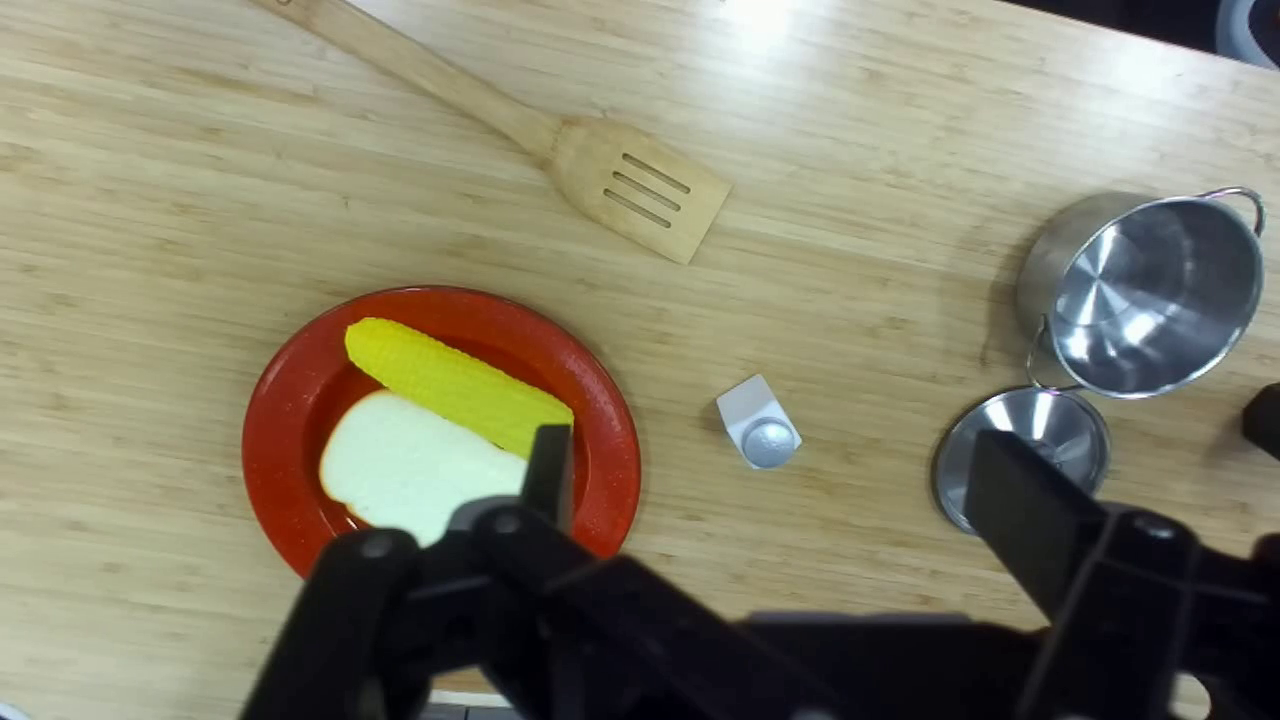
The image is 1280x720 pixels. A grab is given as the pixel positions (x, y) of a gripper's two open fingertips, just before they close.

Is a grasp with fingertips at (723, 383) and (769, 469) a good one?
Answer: Yes

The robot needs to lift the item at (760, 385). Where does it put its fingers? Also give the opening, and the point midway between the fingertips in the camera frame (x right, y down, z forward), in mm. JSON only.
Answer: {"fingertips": [[721, 444], [797, 399]], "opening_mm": 56, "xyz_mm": [75, 38, 467]}

